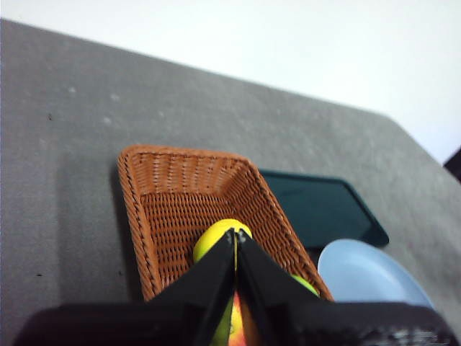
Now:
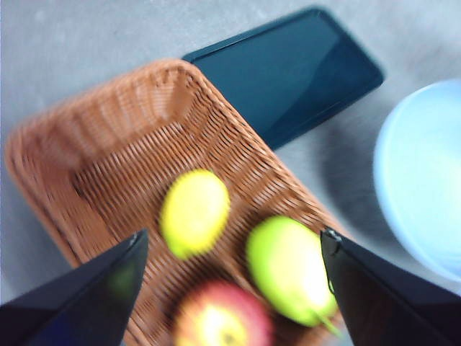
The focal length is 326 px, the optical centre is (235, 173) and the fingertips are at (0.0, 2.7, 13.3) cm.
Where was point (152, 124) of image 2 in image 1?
[208, 193]
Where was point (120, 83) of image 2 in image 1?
[204, 152]
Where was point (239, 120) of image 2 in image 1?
[276, 205]
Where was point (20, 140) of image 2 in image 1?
[132, 150]
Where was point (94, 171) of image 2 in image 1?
[157, 197]
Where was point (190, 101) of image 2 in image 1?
[243, 186]
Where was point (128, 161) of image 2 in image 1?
[183, 203]
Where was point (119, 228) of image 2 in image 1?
[159, 239]
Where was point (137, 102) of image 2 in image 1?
[207, 172]
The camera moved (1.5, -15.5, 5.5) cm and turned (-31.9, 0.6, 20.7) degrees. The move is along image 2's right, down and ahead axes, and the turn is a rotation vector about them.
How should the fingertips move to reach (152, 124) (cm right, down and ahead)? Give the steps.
Match in image 1: (208, 193)
Lens distortion: small
Without the rotation = (208, 193) rotated by (31.9, -0.6, -20.7) degrees = (175, 12)
Parallax in y = 12 − 124 = -112 px
Pixels from centre = 12 − 173 = -161 px
Depth = (focal length × move down − pixels from centre × move ahead) ÷ parallax = (326 × (-15.5) − (-161) × 5.5) ÷ (-112) = (-5053 − (-885.5)) ÷ (-112) = -4167.5 ÷ (-112) = 37.2 cm
Right of the camera = (x − centre x) × depth ÷ focal length = (152 − 235) × 37.2 ÷ 326 = -9.5 cm
Down from the camera = (y − centre y) × depth ÷ focal length = (124 − 173) × 37.2 ÷ 326 = -5.6 cm
From the fingertips = (right, down, depth) − fingertips = (-9.5, -5.6, 37.2) − (0.0, 2.7, 13.3) = (-9.5, -8.3, 23.9) cm
Is that point where the fingertips would close? no
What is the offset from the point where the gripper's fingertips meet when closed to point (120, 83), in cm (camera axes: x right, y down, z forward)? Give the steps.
Match in image 1: (204, 152)
Lens distortion: small
Without the rotation = (204, 152) rotated by (31.9, -0.6, -20.7) degrees = (149, -38)
Parallax in y = -38 − 83 = -121 px
Pixels from centre = -38 − 173 = -211 px
Depth = (focal length × move down − pixels from centre × move ahead) ÷ parallax = (326 × (-15.5) − (-211) × 5.5) ÷ (-121) = (-5053 − (-1160.5)) ÷ (-121) = -3892.5 ÷ (-121) = 32.2 cm
Right of the camera = (x − centre x) × depth ÷ focal length = (120 − 235) × 32.2 ÷ 326 = -11.4 cm
Down from the camera = (y − centre y) × depth ÷ focal length = (83 − 173) × 32.2 ÷ 326 = -8.9 cm
From the fingertips = (right, down, depth) − fingertips = (-11.4, -8.9, 32.2) − (0.0, 2.7, 13.3) = (-11.4, -11.6, 18.9) cm
Is that point where the fingertips would close? no
